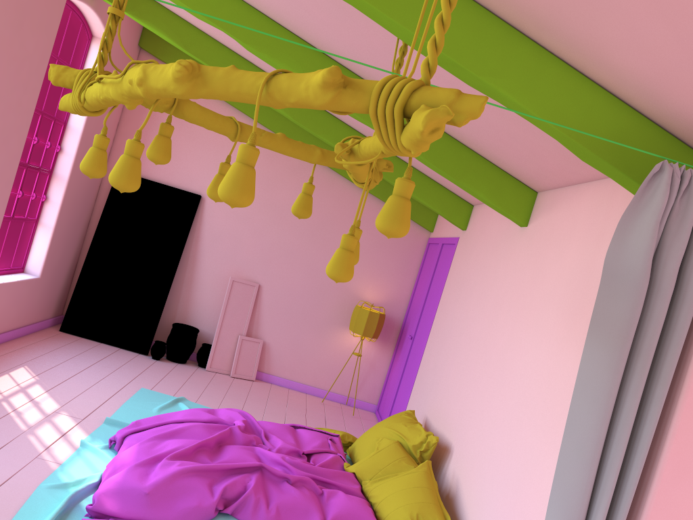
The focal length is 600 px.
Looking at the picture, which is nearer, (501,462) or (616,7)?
(616,7)

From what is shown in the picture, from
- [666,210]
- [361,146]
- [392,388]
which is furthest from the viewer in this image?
[392,388]

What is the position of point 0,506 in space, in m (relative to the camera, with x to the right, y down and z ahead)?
(-2.06, 1.43, 3.58)

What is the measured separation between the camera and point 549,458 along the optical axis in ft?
10.8

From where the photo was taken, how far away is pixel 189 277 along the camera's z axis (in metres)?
8.20

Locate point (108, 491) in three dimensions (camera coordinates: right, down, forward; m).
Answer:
(-1.48, 1.40, 3.75)

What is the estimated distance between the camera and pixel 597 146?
8.74 ft

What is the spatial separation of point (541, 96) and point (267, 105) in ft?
4.81

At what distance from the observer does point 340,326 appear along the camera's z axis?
27.4 feet

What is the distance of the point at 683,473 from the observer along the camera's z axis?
241 centimetres

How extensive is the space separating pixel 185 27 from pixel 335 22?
3043 mm

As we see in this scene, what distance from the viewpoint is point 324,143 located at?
26.6ft

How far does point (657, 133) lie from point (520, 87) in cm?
66

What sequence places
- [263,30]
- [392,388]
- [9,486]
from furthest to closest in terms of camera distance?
[392,388], [263,30], [9,486]

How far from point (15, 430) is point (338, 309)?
4520 mm

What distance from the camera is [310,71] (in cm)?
454

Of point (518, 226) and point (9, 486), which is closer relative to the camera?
point (9, 486)

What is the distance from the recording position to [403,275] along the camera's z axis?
8.39 meters

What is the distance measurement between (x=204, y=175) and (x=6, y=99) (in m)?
3.08

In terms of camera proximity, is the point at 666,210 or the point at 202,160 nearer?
the point at 666,210

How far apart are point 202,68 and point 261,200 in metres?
6.55

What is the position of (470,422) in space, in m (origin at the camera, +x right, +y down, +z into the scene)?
(0.96, 1.21, 4.65)

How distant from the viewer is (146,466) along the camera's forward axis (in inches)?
158
